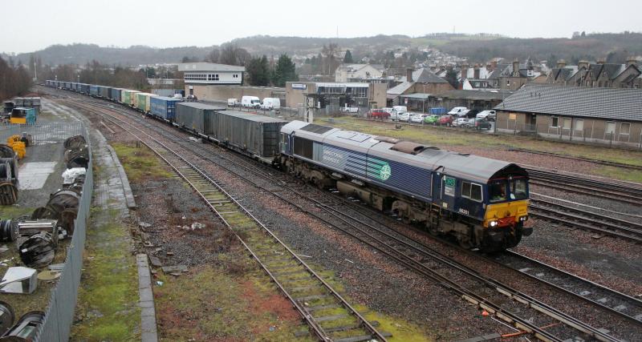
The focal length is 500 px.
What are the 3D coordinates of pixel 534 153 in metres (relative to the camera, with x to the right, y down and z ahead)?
(16.06, -1.33, 37.59)

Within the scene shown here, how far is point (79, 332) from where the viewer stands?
10320 mm

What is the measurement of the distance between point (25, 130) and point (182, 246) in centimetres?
3393

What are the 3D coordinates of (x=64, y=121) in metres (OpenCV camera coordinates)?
(-27.93, -5.42, 54.34)

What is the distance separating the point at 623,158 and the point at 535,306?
2879 cm

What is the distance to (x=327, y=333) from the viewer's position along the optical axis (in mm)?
10734

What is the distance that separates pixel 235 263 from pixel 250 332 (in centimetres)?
416

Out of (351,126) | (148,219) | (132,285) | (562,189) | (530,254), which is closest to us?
(132,285)

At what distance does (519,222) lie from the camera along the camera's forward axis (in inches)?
604

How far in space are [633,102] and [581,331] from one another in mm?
36403

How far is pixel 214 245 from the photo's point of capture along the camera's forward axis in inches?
639

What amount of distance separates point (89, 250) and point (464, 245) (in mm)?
11663

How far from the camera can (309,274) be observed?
13992 millimetres

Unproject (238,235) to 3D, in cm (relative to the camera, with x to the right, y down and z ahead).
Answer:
(-283, 221, 1714)

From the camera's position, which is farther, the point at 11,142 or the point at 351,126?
the point at 351,126

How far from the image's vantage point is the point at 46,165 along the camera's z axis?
3031cm

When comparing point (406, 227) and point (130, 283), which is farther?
point (406, 227)

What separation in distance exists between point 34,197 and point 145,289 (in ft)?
43.4

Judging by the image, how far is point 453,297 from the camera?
12719mm

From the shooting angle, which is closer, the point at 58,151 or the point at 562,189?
the point at 562,189

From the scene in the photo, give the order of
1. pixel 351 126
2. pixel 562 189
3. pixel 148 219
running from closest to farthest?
pixel 148 219 < pixel 562 189 < pixel 351 126

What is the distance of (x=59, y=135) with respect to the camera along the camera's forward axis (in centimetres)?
4228

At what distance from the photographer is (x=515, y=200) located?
1510cm
